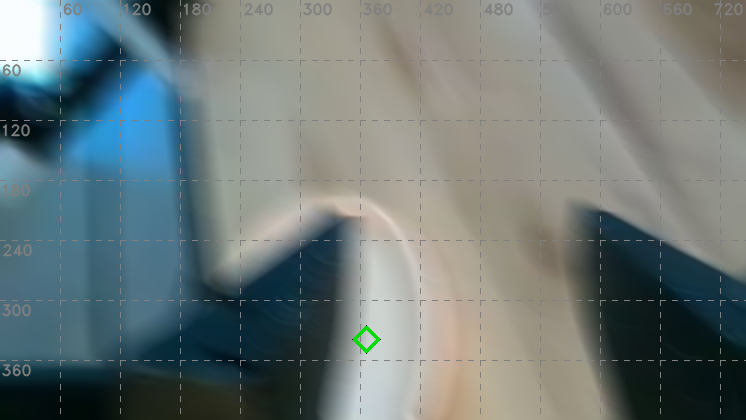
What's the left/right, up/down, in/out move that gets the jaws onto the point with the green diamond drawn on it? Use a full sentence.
Relative to the gripper's fingertips, the point with the green diamond drawn on it is positioned 3.6 cm left, 18.8 cm down and 20.3 cm forward.

